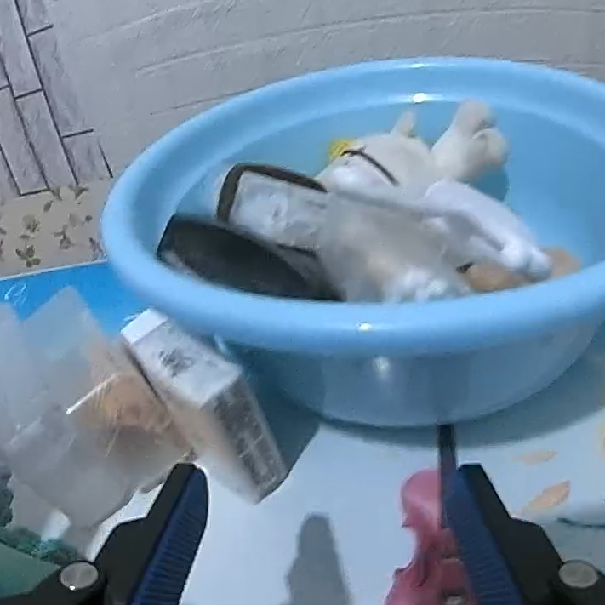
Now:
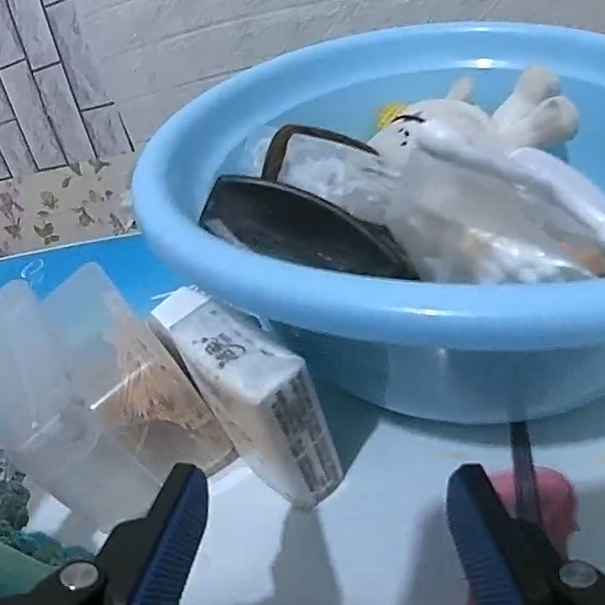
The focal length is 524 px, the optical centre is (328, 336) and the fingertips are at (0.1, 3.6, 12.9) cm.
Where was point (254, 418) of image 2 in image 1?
[202, 420]
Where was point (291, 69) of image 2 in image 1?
[249, 108]
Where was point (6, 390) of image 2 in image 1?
out of view
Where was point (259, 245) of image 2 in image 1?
[205, 274]
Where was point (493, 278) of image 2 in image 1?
[394, 298]
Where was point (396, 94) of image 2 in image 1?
[348, 128]
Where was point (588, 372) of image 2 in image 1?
[503, 378]
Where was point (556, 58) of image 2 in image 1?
[496, 89]
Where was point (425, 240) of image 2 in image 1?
[343, 266]
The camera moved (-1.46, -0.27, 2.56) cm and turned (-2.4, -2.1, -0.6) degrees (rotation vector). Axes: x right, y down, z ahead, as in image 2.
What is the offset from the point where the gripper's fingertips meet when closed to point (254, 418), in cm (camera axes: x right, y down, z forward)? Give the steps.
In image 1: (202, 420)
Lens distortion: too large to triangulate
Depth ≈ 13.5 cm
Right of the camera = (x - centre x) × depth / focal length = (254 - 328) × 13.5 / 524 = -1.9 cm
Down from the camera = (y - centre y) × depth / focal length = (418 - 336) × 13.5 / 524 = 2.1 cm
From the fingertips = (right, down, depth) - fingertips = (-1.9, 2.1, 13.5) - (0.1, 3.6, 12.9) = (-2.0, -1.5, 0.6) cm
Between the fingers? maybe
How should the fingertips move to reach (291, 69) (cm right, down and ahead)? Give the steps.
In image 1: (249, 108)
Lens distortion: too large to triangulate
Depth ≈ 25.2 cm
Right of the camera ≈ -1.9 cm
Down from the camera ≈ -14.2 cm
From the fingertips = (right, down, depth) - fingertips = (-1.9, -14.2, 25.2) - (0.1, 3.6, 12.9) = (-2.0, -17.8, 12.3) cm
Between the fingers? no
